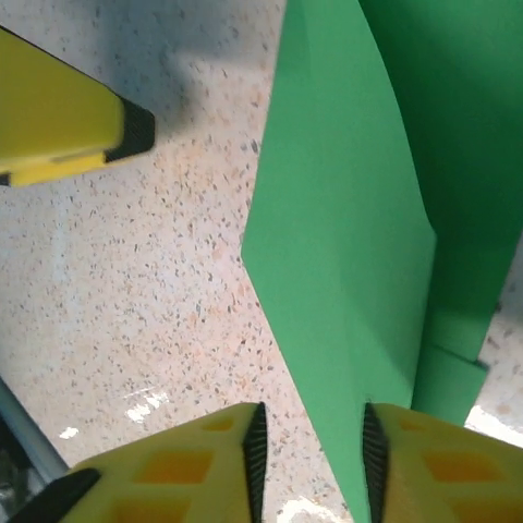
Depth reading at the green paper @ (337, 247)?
~14.8 cm
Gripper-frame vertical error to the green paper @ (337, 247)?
1.2 cm up
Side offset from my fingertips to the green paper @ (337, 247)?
0.8 cm right
